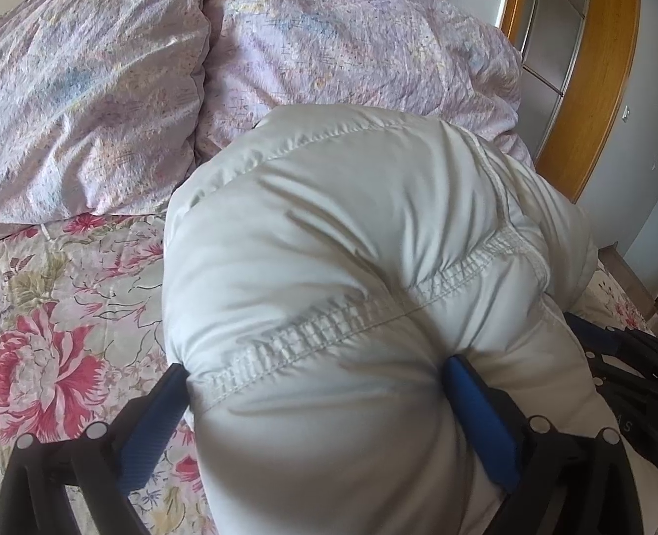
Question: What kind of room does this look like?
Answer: a bedroom

Question: What depth would a depth sensor at the camera report for the puffy jacket at (x=344, y=276), in centimeters? Digits only.
Answer: 10

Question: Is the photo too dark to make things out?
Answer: no, it's well lit

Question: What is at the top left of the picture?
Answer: a pillow

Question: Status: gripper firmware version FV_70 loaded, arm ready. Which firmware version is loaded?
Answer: FV_70

